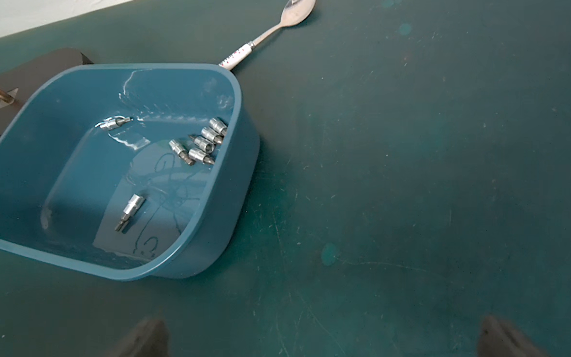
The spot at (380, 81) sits 11.9 inches from the camera.
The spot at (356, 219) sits 10.1 inches from the camera.
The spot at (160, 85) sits 12.5 inches from the camera.
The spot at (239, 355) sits 9.6 inches from the camera.
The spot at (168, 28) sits 17.8 inches from the camera.
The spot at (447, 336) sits 8.1 inches from the camera.
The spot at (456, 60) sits 11.3 inches from the camera.
